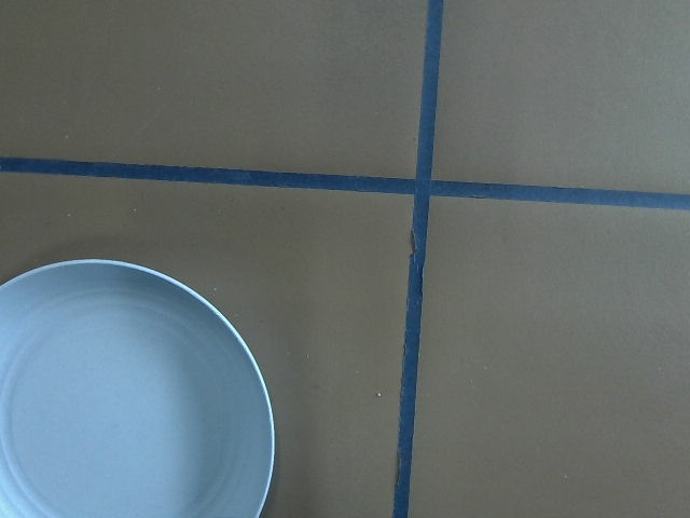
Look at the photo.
### Give me the depth of the spot at pixel column 209, row 55. (in cm)
33.0 cm, roughly.

### Camera distance of the spot at pixel column 55, row 123? (in cm)
Maybe 33.4 cm.

### I want to know how far the spot at pixel column 55, row 357 is from the spot at pixel column 55, row 123. (in cm)
That's roughly 15.7 cm.

### depth from camera for the spot at pixel column 39, row 287
(in cm)
31.7 cm, roughly.

### Along the viewing direction, how far away is the spot at pixel column 508, row 194? (in cm)
Looks like 32.8 cm.

### Tell me the distance from the viewpoint to the spot at pixel column 285, row 368. (in cm)
It's about 33.8 cm away.

### From the camera's point of view, is the spot at pixel column 661, row 303 more than 10 cm away? Reply YES or NO.
YES

